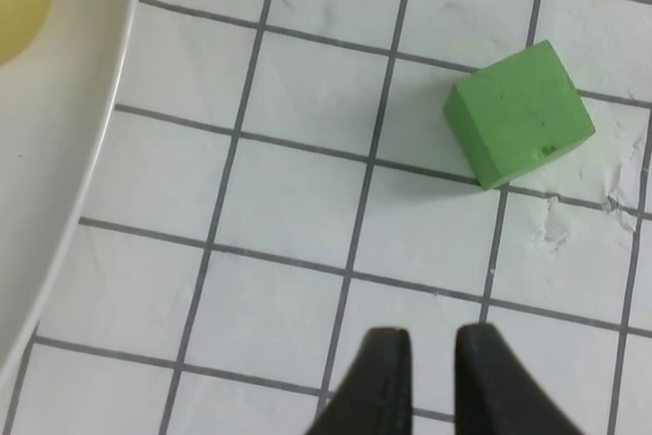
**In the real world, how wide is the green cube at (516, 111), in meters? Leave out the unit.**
0.043

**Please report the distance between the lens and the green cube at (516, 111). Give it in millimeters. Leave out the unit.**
255

